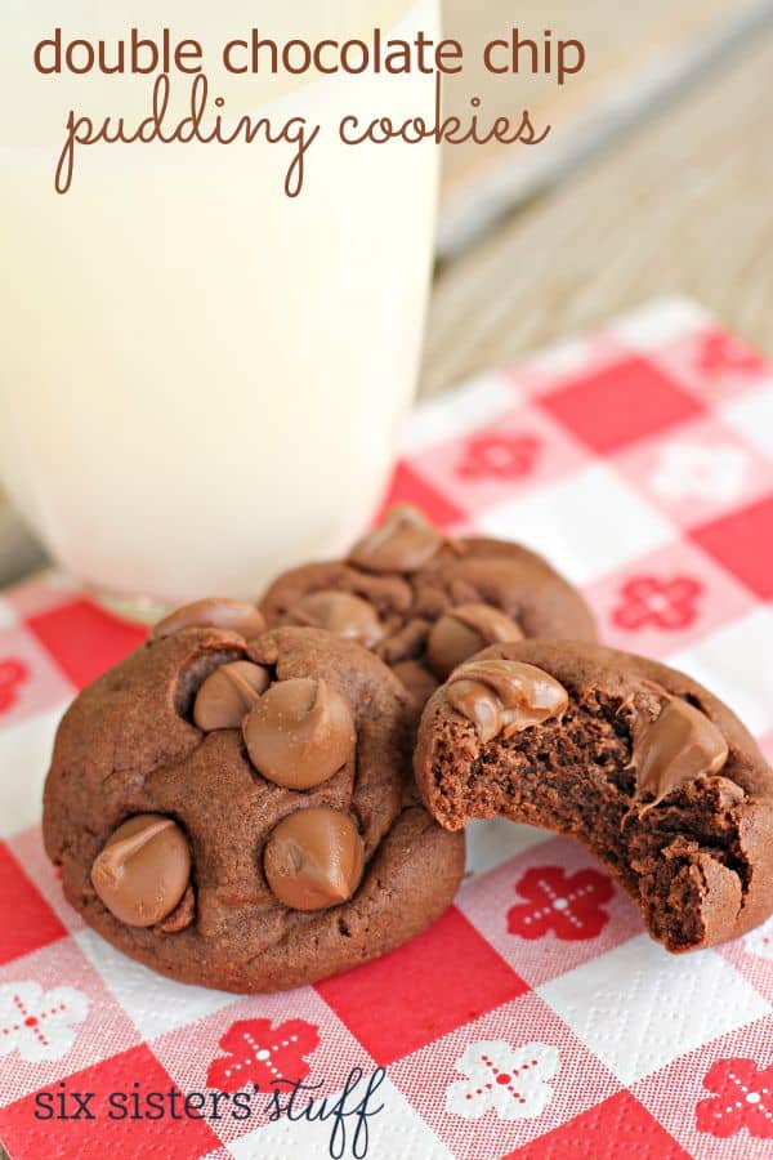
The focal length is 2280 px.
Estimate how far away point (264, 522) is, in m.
0.385
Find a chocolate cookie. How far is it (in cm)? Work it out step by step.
Location: (245, 807)
Edge pixels: (67, 714), (446, 904)
Apparent span = √((446 − 67)² + (904 − 714)²) = 424 px
Physical span ≈ 5.9 cm
Depth = focal length × physical span ÷ apparent span = 2280 × 5.9 ÷ 424 = 31.7 cm
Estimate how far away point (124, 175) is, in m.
0.327
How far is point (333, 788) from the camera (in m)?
0.314
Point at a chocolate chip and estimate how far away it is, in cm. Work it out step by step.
Location: (505, 696)
Edge pixels: (446, 692), (568, 701)
Apparent span = √((568 − 446)² + (701 − 692)²) = 122 px
Physical span ≈ 1.7 cm
Depth = focal length × physical span ÷ apparent span = 2280 × 1.7 ÷ 122 = 31.8 cm
